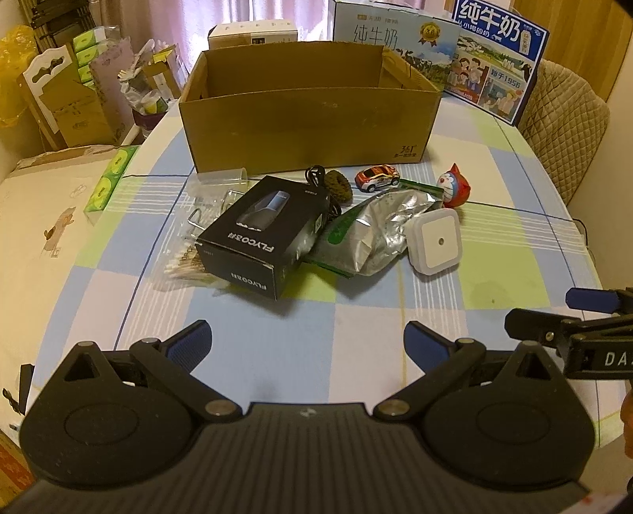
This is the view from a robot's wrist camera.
Operator: How far back from the lens is point (78, 350)? Give it in m. Round it.
Robot: 0.07 m
Operator: How far back from the lens is point (252, 19)? Give it in m. Round it.
Robot: 1.11 m
Operator: How far back from the lens is point (143, 187)? Give it in m. Round it.
Robot: 0.38 m
Operator: How far back from the lens is point (361, 107)? Give it in m. Round it.
Robot: 0.33 m
